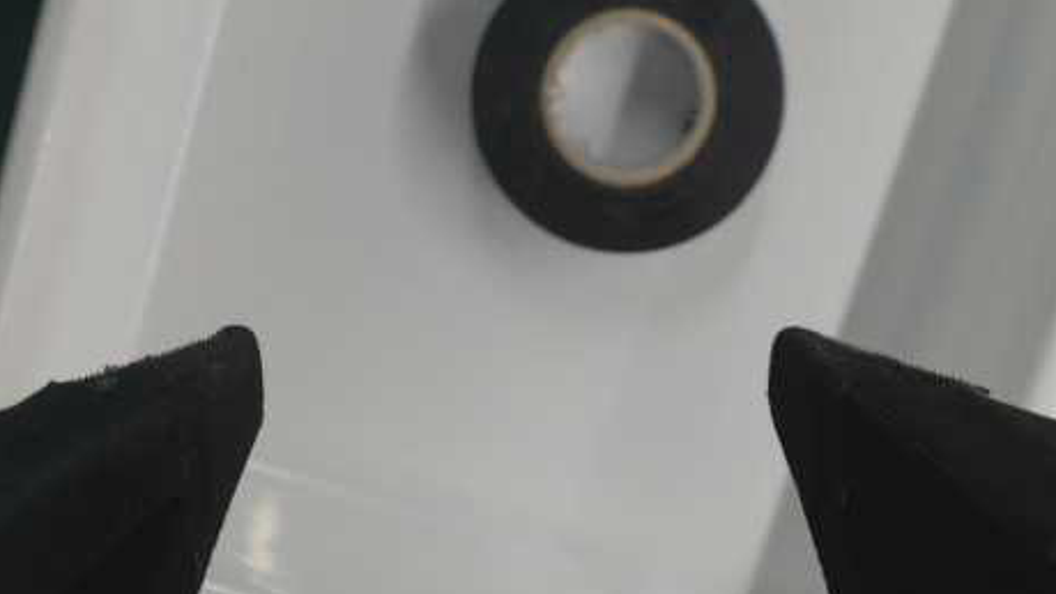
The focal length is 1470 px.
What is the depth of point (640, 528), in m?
0.344
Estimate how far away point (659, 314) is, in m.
0.334
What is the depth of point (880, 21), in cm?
32.1
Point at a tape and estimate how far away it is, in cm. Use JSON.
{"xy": [631, 61], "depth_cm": 32.3}
